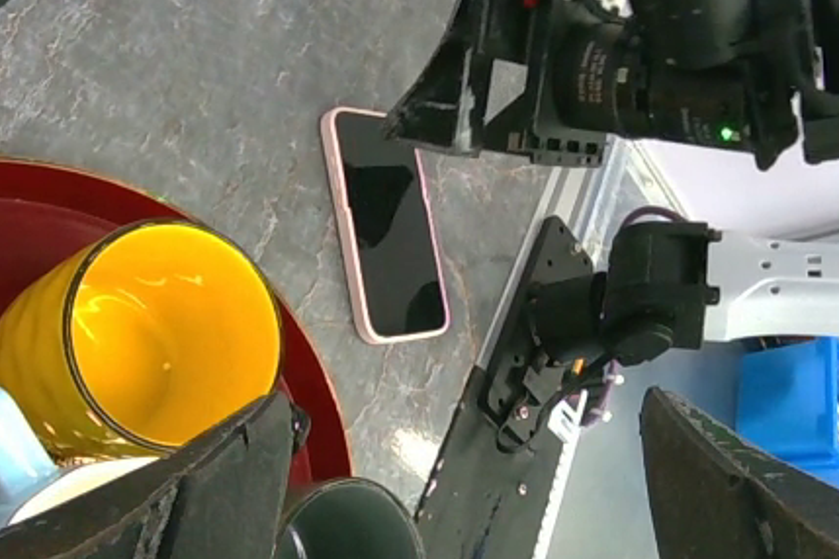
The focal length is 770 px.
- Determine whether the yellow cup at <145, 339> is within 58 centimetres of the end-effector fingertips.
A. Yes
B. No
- A. Yes
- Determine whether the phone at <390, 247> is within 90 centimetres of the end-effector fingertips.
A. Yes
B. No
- A. Yes
